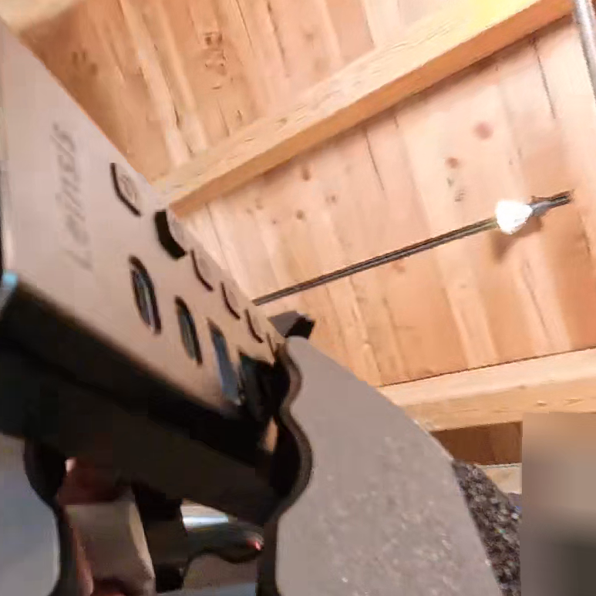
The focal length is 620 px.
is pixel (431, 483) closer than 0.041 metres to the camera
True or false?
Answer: false
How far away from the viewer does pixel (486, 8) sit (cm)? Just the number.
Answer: 217.3
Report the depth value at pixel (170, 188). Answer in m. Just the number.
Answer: 3.028
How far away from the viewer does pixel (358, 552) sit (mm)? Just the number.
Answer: 76
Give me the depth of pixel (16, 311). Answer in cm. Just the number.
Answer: 5.9
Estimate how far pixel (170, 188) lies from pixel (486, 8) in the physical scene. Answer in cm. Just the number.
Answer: 147.7
